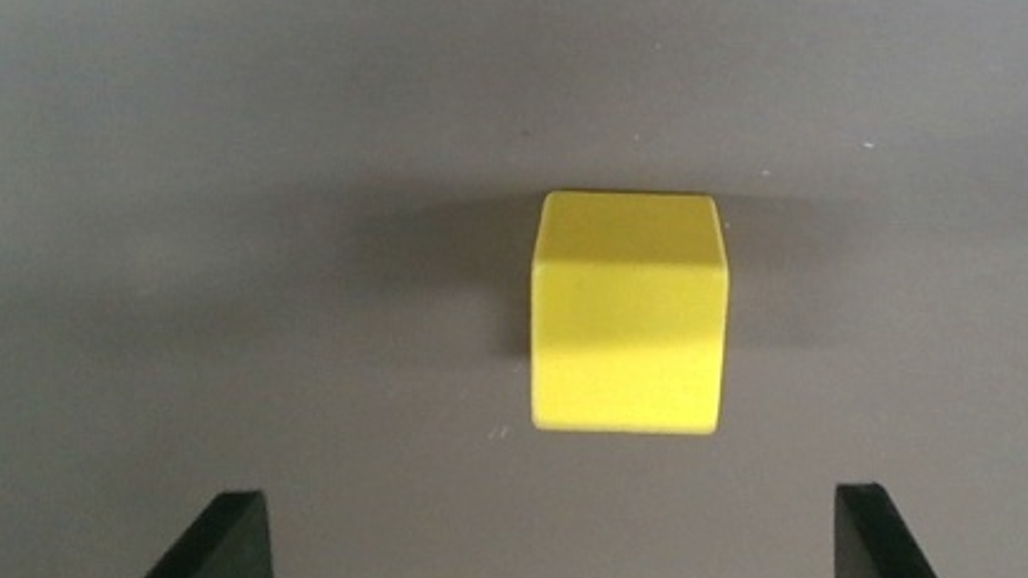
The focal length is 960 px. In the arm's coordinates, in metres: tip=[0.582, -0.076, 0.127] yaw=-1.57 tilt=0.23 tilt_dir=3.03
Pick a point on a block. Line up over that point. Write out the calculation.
Block: at (626, 316)
Where the gripper would land: (580, 269)
Offset right in the picture ≈ 0.012 m
Offset up in the picture ≈ -0.013 m
Picture right, in the arm's axes = (cos(yaw), sin(yaw)) = (cos(-1.57), sin(-1.57)) = (0.001, -1.000)
Picture up, in the arm's axes = (-sin(yaw), cos(yaw)) = (1.000, 0.001)
Move = offset right × picture right + offset up × picture up = 0.012 × (0.001, -1.000) + (-0.013) × (1.000, 0.001) = (-0.013, -0.012) m
Target = tip + move = (0.582, -0.076) + (-0.013, -0.012) = (0.569, -0.088) m
Distance to move = √((-0.013)² + (-0.012)²) = 0.018 m
Lined up already (within 0.02 m)? 0.018 < 0.02, so yes
